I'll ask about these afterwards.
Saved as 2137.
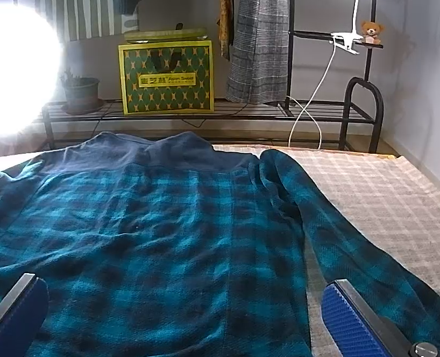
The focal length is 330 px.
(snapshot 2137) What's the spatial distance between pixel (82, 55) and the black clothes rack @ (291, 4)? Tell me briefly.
About 87.0 centimetres, straight-line.

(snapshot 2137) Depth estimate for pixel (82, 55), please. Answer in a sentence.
The depth is 124.5 centimetres.

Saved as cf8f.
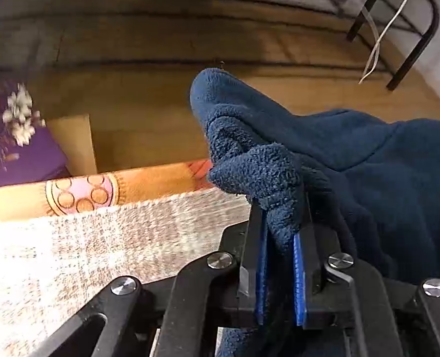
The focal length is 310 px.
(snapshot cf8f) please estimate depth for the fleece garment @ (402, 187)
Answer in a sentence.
I'd estimate 18.8 centimetres.

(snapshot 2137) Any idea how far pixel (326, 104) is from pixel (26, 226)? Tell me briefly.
Somewhere around 138.6 centimetres.

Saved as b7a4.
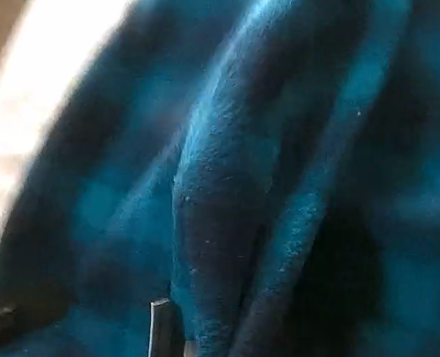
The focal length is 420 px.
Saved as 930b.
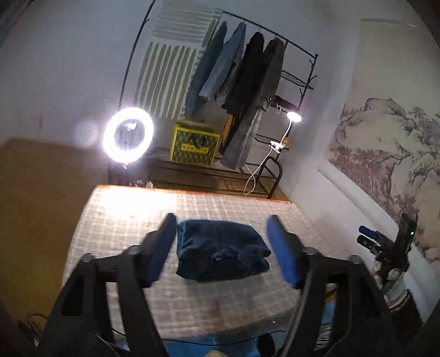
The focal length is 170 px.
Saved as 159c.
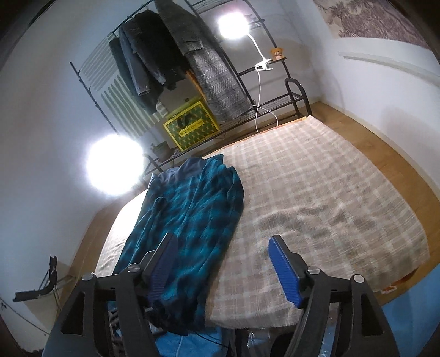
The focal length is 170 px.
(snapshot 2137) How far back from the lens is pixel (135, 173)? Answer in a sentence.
It's about 62.2 centimetres away.

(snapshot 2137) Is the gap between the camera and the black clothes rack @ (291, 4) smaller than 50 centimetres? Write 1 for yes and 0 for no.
0

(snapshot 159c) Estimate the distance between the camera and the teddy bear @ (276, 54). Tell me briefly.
81.4 centimetres.

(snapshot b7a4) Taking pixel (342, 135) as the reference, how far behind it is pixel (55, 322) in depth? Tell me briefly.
Just about 6.4 centimetres.

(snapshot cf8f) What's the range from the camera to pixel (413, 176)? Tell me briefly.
19.5 centimetres, roughly.

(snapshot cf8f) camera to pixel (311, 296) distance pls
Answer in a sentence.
The camera is 7.5 centimetres from pixel (311, 296).

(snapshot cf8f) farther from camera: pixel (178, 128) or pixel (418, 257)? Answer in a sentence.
The farther one is pixel (178, 128).

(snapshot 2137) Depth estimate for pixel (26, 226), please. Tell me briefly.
Around 47.6 centimetres.

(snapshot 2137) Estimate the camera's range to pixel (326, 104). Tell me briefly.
Looks like 150.1 centimetres.

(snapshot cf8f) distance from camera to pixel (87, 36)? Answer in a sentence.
It's 76.2 centimetres away.

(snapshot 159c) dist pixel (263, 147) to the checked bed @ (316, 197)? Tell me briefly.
approx 31.9 centimetres

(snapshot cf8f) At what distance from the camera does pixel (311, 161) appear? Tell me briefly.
About 18.1 centimetres.

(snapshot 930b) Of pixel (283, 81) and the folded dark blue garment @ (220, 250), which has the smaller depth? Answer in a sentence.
Pretty sure it's the folded dark blue garment @ (220, 250).

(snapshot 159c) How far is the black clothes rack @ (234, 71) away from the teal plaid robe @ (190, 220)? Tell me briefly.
~107.1 centimetres

